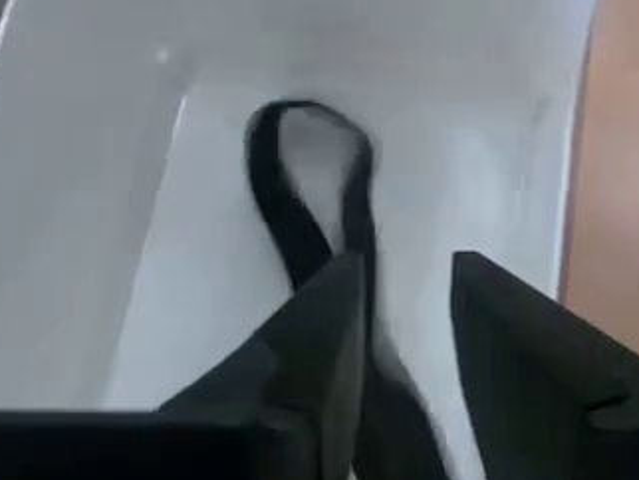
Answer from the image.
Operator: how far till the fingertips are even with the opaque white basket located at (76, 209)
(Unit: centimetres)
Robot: about 7.4 centimeters
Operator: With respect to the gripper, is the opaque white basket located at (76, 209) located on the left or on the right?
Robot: left
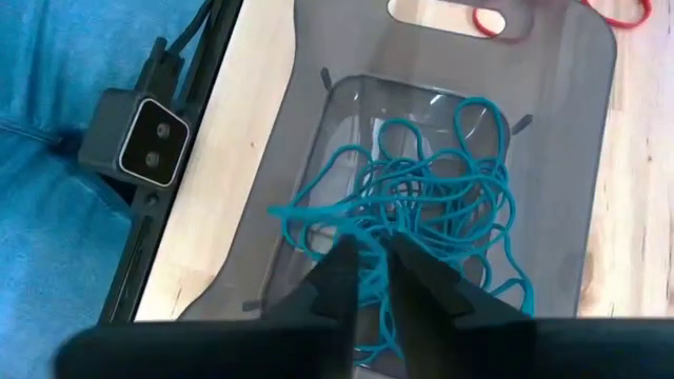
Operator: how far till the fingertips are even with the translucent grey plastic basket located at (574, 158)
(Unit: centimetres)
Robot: about 10.7 centimeters
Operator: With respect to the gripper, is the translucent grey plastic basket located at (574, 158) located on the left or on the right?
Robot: right
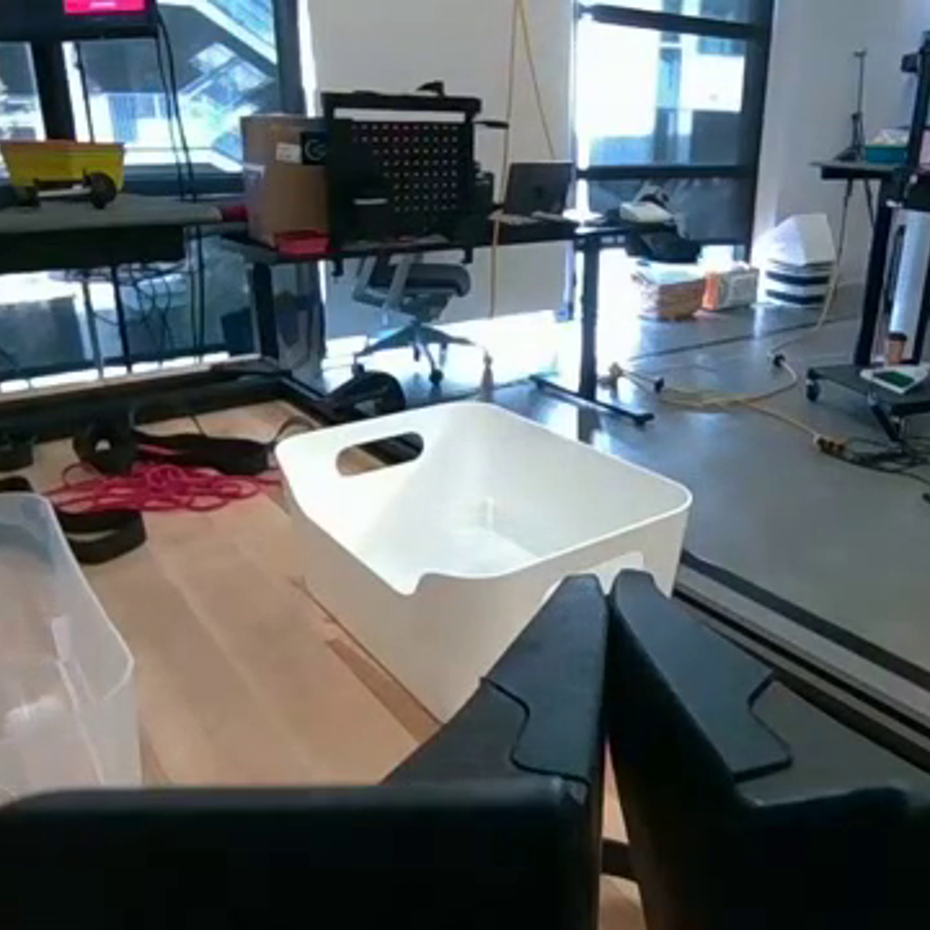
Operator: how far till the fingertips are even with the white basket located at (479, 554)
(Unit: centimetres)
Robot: about 35.7 centimeters
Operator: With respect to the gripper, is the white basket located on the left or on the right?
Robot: left
